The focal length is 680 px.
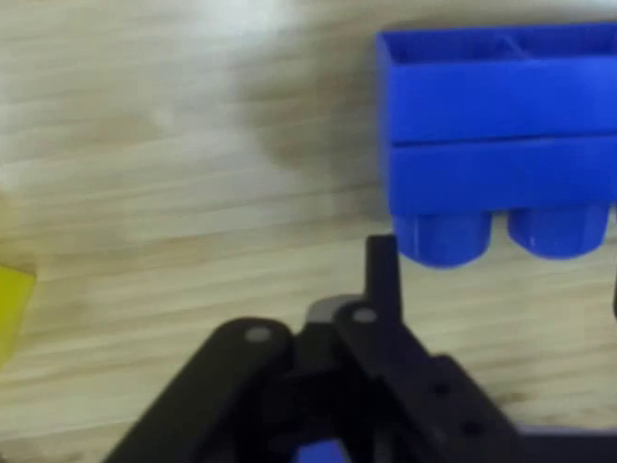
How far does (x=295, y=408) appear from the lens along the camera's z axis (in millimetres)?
117

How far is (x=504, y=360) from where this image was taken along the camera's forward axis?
22.3cm

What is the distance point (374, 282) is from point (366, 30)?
7.0cm

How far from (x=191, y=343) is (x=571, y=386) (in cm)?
12.8

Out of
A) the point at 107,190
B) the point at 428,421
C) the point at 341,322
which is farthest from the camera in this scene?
the point at 107,190

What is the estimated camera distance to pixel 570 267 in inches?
8.09

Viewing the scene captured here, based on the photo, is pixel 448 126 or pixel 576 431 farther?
pixel 448 126

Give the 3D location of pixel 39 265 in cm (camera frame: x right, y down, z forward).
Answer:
(-7.5, 0.9, 20.4)

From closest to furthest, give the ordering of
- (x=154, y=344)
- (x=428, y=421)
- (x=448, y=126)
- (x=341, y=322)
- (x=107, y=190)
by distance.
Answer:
(x=428, y=421) → (x=341, y=322) → (x=448, y=126) → (x=107, y=190) → (x=154, y=344)

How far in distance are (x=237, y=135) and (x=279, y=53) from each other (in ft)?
0.083

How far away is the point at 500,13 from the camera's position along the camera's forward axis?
0.169m

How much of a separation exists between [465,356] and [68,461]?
0.440ft

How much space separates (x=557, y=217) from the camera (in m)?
0.157

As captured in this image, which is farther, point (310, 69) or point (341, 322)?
point (310, 69)

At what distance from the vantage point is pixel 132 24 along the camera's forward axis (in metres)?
0.172

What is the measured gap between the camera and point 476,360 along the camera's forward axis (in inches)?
8.77

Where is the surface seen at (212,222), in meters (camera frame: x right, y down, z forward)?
(-0.027, -0.003, 0.198)

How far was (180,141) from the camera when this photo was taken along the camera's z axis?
0.187 meters

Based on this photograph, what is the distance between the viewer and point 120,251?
20.2 centimetres

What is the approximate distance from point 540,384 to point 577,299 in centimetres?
3.5

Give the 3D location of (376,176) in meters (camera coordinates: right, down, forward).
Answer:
(0.019, -0.016, 0.191)

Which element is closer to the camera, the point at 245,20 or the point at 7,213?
the point at 245,20

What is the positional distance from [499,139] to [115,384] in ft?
0.473
